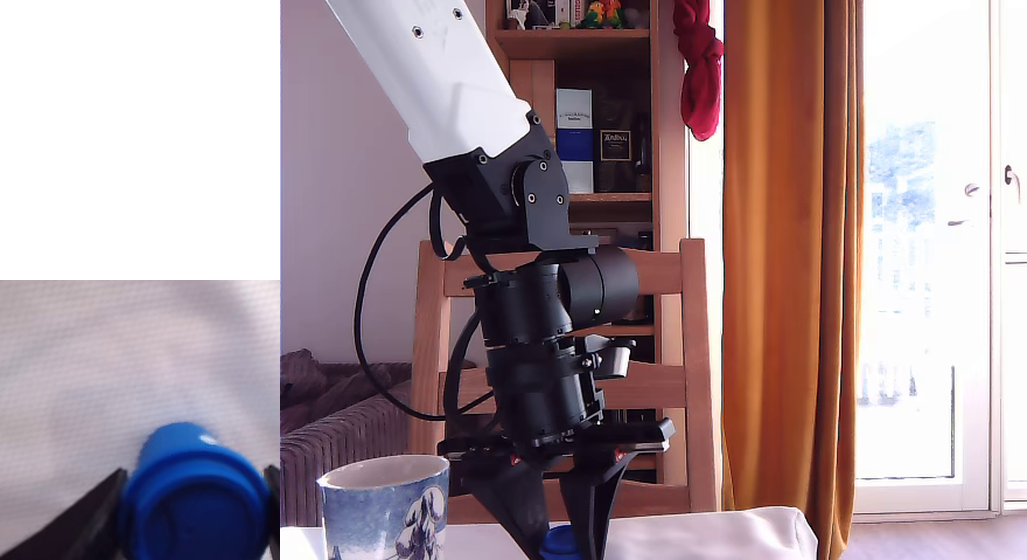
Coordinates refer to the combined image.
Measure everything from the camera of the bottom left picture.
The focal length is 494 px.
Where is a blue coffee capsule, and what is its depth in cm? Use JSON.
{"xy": [194, 527], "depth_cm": 10.7}
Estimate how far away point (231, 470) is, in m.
0.108
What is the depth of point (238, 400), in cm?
15.3
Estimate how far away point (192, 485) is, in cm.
10.5
